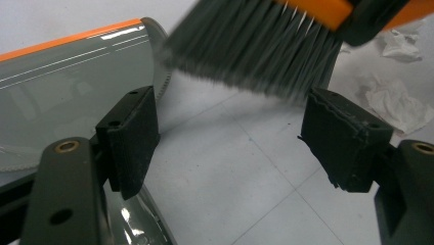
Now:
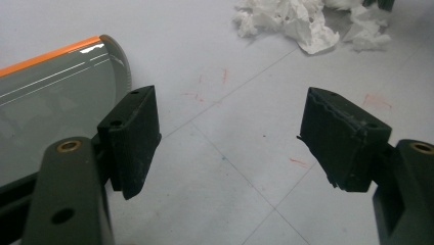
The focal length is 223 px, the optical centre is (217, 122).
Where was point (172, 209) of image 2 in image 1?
[201, 179]
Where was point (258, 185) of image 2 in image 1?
[281, 166]
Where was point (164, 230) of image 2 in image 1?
[193, 195]
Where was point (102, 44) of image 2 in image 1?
[143, 26]
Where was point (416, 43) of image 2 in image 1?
out of view
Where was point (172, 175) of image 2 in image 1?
[202, 148]
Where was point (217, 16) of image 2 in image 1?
hidden
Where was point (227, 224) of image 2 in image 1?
[251, 197]
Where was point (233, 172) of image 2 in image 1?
[259, 152]
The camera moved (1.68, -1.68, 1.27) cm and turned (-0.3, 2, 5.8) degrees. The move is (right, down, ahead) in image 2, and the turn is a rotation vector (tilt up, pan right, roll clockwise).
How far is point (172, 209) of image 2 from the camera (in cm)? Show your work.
Same point in image 1: (201, 179)
Lens distortion: small
With the camera's turn undone = (201, 179) rotated by (0.3, -2, -5.8) degrees = (199, 180)
Parallax in y = 180 − 209 = -29 px
Pixels from centre = 180 − 122 = 58 px
Depth = (focal length × move down − pixels from centre × move ahead) / parallax = (223 × (-1.68) − 58 × 1.27) / (-29) = (-374.64 − 73.66) / (-29) = -448.3 / (-29) = 15.5 cm
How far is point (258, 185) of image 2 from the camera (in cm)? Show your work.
Same point in image 1: (281, 166)
Lens distortion: small
With the camera's turn undone = (281, 166) rotated by (0.3, -2, -5.8) degrees = (277, 158)
Parallax in y = 158 − 185 = -27 px
Pixels from centre = 158 − 122 = 36 px
Depth = (focal length × move down − pixels from centre × move ahead) / parallax = (223 × (-1.68) − 36 × 1.27) / (-27) = (-374.64 − 45.72) / (-27) = -420.36 / (-27) = 15.6 cm
